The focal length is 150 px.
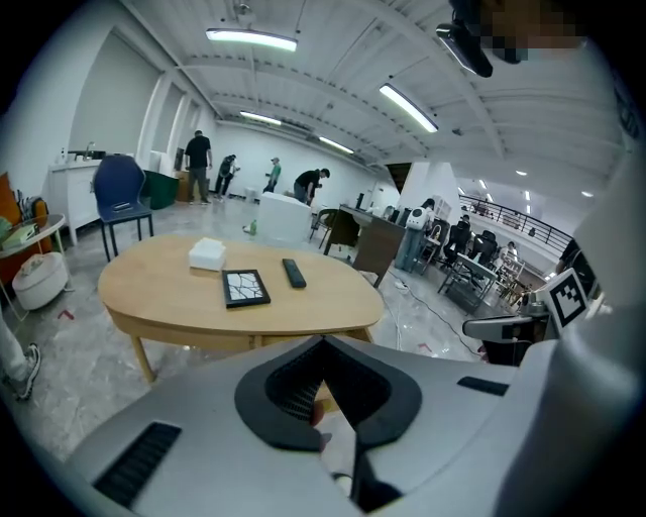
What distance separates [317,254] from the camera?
0.805 metres

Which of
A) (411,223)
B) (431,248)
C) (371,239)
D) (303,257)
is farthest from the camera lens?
(431,248)

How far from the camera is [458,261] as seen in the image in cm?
203.0

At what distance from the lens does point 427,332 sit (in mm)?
1158

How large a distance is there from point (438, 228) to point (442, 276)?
3.164 ft

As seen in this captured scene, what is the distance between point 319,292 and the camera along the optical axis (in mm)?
500

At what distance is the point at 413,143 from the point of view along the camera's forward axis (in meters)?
2.693

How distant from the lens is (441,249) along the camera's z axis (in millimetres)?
2995

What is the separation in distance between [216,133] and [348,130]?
13.805 ft

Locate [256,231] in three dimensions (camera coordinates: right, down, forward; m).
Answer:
(-0.940, -0.406, 2.114)

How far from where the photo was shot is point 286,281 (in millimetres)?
494

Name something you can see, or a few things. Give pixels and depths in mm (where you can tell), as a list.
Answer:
- remote (293, 274): 512 mm
- black framed tile (244, 287): 384 mm
- blue chair (121, 196)
- tabletop (172, 289)
- white box (207, 253): 385 mm

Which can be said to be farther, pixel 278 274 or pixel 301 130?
pixel 301 130

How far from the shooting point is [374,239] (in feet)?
4.538

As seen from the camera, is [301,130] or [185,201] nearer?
[185,201]

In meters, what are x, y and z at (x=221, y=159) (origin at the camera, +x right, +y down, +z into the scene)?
(-3.287, -3.325, 3.960)

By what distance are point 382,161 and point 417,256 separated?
367.5cm

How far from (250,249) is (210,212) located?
9.036ft
